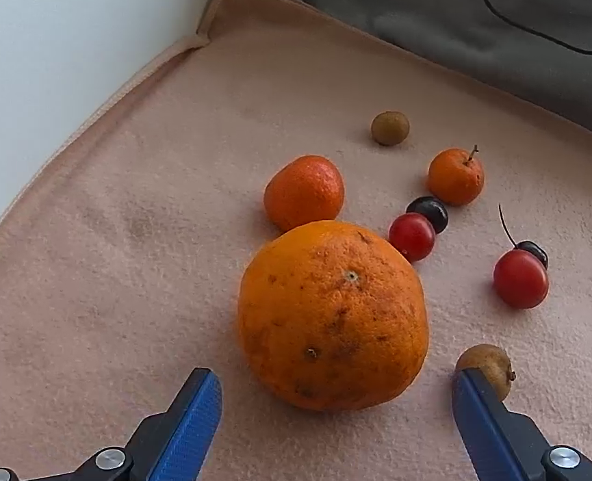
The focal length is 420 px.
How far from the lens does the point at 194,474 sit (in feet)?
0.302

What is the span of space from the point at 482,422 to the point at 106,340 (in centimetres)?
14.4

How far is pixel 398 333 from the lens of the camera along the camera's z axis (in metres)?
0.136

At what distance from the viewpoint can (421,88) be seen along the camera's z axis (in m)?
0.350

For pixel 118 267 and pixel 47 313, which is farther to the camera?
pixel 118 267

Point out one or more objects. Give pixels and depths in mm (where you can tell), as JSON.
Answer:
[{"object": "red cherry tomato", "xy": [413, 237], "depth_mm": 212}, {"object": "stemmed mandarin", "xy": [456, 177], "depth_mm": 246}, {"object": "small brown fruit", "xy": [486, 369]}, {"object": "big speckled orange", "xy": [332, 314], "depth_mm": 134}, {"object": "pink blanket", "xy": [86, 249], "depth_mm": 186}, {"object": "larger red tomato", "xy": [521, 278], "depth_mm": 201}]

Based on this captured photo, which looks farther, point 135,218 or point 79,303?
point 135,218

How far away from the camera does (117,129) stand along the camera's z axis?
0.244 m

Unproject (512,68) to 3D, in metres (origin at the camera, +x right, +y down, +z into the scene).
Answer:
(0.203, -0.169, 0.341)

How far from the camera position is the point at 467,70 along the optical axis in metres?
0.360

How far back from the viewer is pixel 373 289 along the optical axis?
0.141 m

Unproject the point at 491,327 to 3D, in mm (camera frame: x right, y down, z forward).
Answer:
(101, 45, 199)

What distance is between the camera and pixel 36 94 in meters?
0.175

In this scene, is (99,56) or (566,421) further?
(99,56)

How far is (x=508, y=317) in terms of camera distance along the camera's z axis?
8.11 inches

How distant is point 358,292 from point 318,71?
0.822 ft

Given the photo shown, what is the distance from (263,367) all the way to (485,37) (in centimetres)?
36.4

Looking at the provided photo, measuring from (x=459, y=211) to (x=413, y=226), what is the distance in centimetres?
6.5
